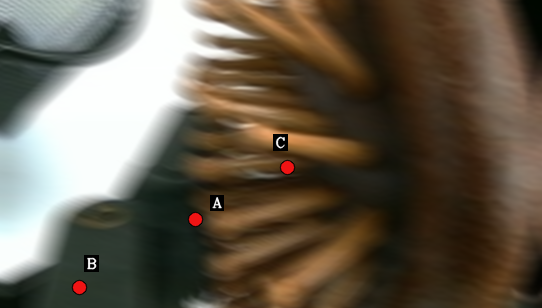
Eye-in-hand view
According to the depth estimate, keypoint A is 0.086 metres from the camera.
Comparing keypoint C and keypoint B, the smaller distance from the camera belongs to keypoint B.
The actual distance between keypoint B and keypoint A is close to 0.028 metres.
